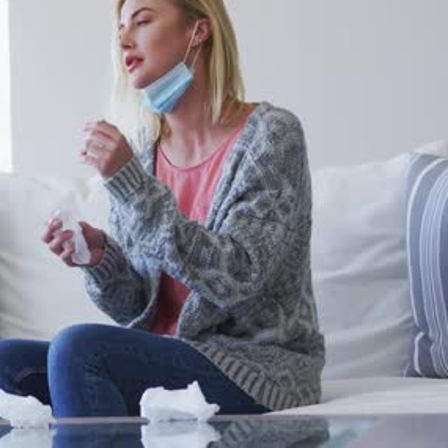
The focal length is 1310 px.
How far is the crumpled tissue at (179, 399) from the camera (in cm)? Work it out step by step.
Opposite edges: (139, 408), (219, 406)
True span ≈ 8.1 cm
Span in pixels = √((219 - 139)² + (408 - 406)²) = 80 px
Distance = focal length · true span / span in pixels = 1310 · 8.1 / 80 = 132.6 cm
